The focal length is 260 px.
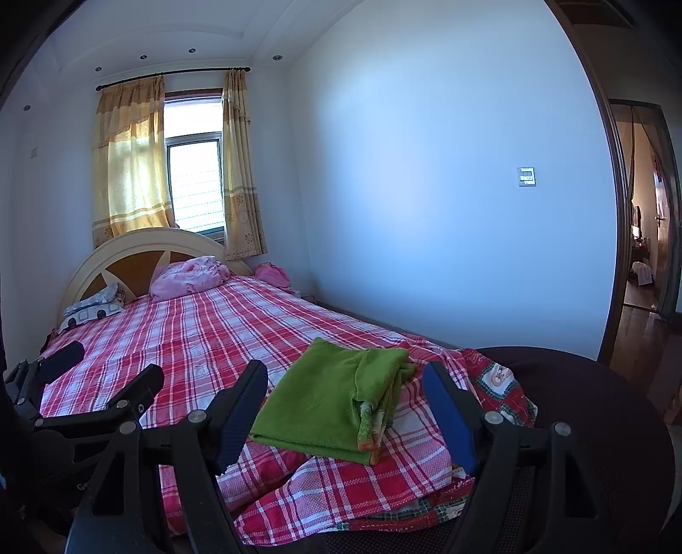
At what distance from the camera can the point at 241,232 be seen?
171.8 centimetres

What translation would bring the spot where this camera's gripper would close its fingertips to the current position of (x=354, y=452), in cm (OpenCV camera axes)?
(1.2, 14.7, 15.6)

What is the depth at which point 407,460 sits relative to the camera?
0.270m

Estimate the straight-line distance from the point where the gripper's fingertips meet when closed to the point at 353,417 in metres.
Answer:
0.235

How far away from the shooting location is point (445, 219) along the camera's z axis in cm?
116.8

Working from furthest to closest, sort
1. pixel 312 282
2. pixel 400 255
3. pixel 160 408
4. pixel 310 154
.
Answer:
pixel 312 282 > pixel 310 154 > pixel 400 255 > pixel 160 408

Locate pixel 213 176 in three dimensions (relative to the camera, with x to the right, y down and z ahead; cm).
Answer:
(-97.7, -92.9, 167.1)

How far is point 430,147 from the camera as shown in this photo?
1091 mm

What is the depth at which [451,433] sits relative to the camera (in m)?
0.087

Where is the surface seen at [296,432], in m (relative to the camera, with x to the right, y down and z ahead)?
(-0.062, 0.172, 0.314)

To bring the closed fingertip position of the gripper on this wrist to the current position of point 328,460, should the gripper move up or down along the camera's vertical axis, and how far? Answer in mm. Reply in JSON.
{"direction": "down", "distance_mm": 158}

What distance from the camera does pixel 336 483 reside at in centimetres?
24.8

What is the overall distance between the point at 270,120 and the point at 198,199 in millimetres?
876

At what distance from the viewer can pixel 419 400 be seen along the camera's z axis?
36.5 cm

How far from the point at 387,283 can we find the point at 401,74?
4.101ft

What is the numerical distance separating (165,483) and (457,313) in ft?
4.333

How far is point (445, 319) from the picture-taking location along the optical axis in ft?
4.373

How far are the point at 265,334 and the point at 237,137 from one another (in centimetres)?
167.6

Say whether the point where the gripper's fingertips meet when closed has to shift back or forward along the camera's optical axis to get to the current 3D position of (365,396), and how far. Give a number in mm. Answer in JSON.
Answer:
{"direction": "forward", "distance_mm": 213}

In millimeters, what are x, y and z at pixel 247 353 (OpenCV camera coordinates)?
(-222, 124, 583)

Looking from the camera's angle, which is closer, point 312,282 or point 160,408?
point 160,408

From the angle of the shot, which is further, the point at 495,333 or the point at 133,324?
the point at 495,333

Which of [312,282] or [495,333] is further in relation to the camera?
[312,282]

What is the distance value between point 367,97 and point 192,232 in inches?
55.22

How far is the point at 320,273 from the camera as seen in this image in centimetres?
211.1

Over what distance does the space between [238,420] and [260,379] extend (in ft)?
0.091

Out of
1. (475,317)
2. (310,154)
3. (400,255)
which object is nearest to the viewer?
(475,317)
